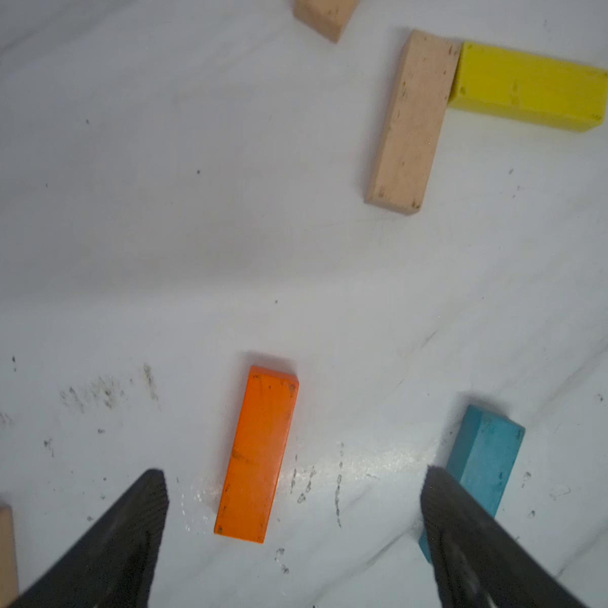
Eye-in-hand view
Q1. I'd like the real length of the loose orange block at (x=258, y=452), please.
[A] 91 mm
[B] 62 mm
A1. A

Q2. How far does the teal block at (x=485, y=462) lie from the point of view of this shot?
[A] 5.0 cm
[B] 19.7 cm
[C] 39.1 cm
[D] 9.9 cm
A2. B

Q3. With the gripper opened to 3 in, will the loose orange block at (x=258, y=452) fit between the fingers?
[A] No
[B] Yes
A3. B

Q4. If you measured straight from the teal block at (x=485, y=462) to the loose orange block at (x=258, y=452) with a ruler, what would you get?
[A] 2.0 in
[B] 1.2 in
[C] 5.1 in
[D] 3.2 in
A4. C

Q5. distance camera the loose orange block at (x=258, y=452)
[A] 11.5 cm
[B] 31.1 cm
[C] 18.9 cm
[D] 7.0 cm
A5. C

